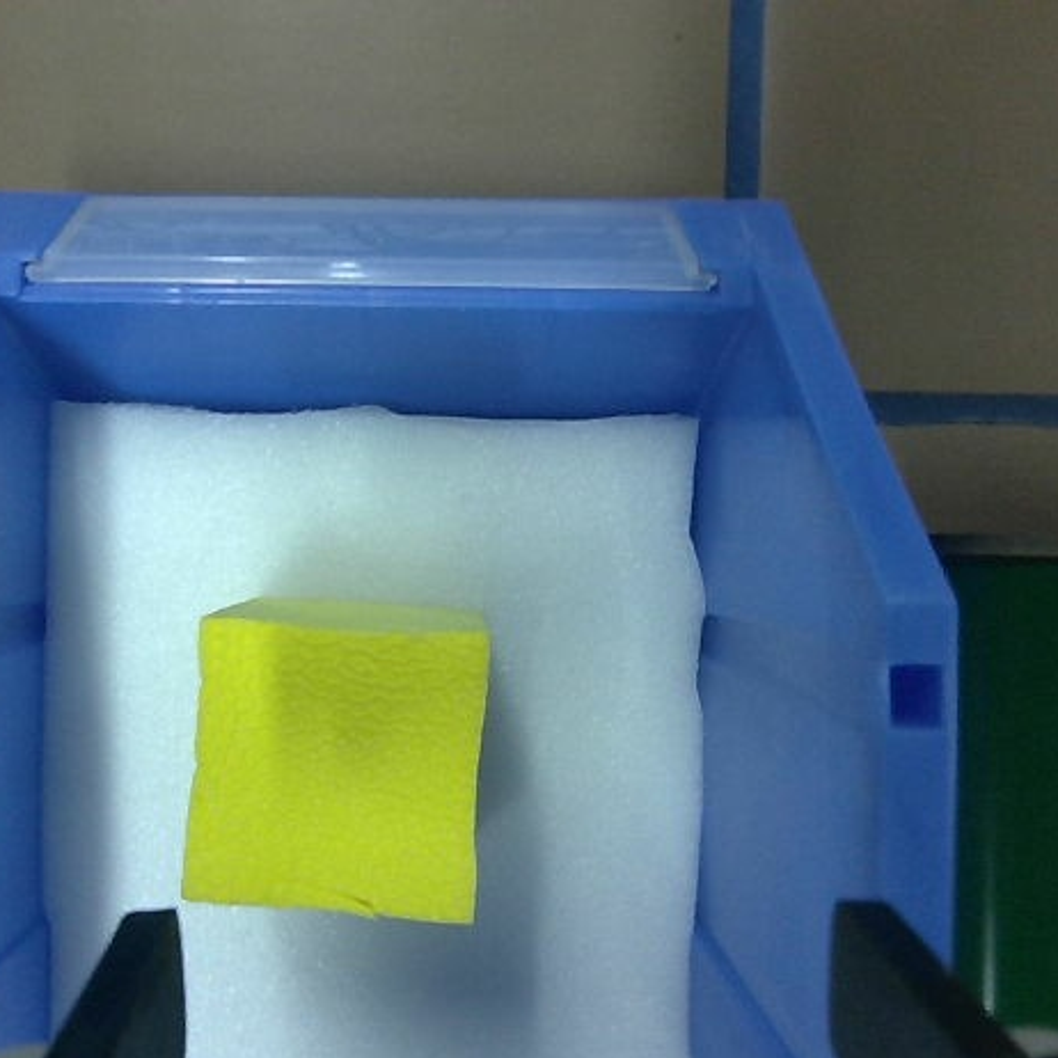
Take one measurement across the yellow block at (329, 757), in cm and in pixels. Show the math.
True span ≈ 5.8 cm
Opposite edges: (196, 748), (479, 768)
Apparent span = √((479 - 196)² + (768 - 748)²) = 284 px
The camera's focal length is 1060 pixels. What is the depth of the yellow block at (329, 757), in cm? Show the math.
Depth = focal length × true span / apparent span = 1060 × 5.8 / 284 = 21.6 cm
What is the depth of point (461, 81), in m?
0.308
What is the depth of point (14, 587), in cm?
26.2
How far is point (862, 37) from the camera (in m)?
0.303
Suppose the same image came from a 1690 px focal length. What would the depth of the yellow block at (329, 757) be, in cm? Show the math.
Depth = focal length × true span / apparent span = 1690 × 5.8 / 284 = 34.5 cm
